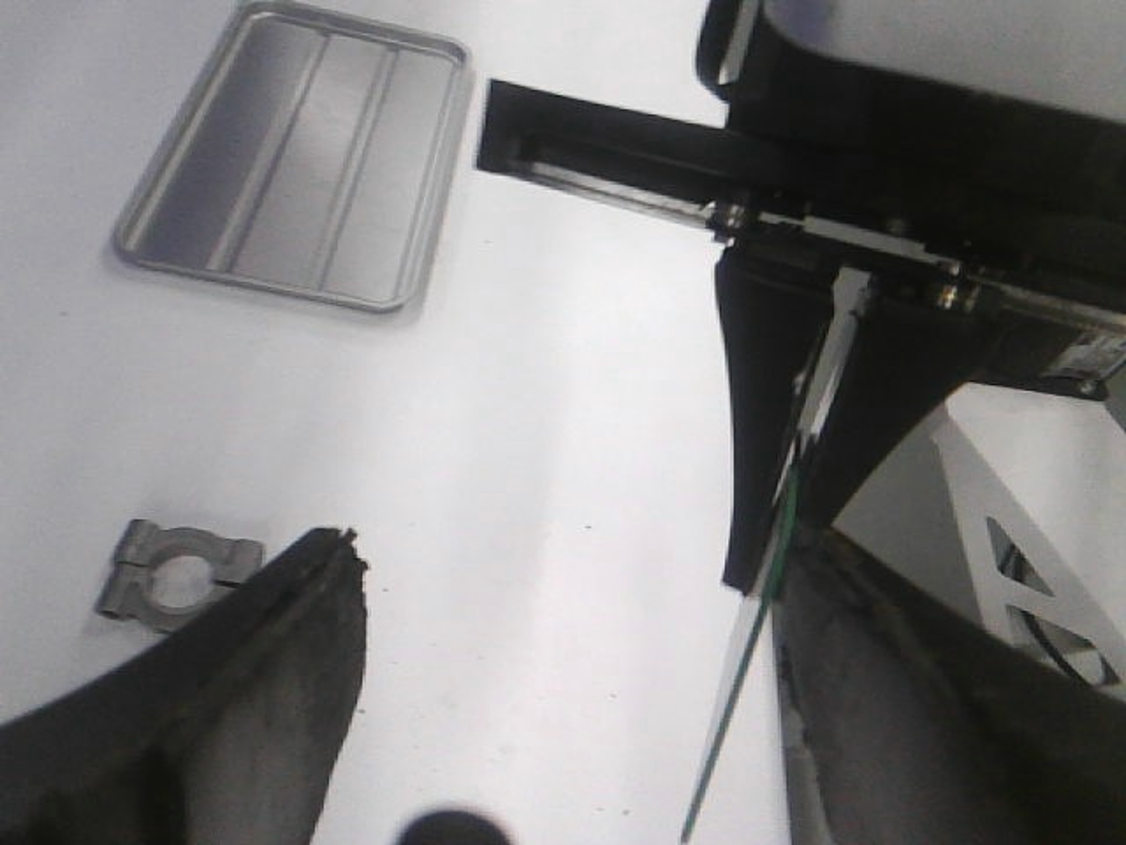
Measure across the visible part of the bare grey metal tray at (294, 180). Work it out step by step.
Physical span ≈ 15.1 cm
Edges: (175, 124), (447, 187)
Span in pixels = √((447 − 175)² + (187 − 124)²) = 279 px
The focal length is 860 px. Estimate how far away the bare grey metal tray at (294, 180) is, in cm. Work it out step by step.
Distance from the camera = focal length × physical span ÷ span in pixels = 860 × 15.1 ÷ 279 = 46.5 cm
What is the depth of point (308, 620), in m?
0.096
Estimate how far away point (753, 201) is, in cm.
15.6
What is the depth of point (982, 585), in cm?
53.1
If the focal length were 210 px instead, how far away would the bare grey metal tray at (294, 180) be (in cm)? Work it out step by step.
Distance from the camera = focal length × physical span ÷ span in pixels = 210 × 15.1 ÷ 279 = 11.4 cm
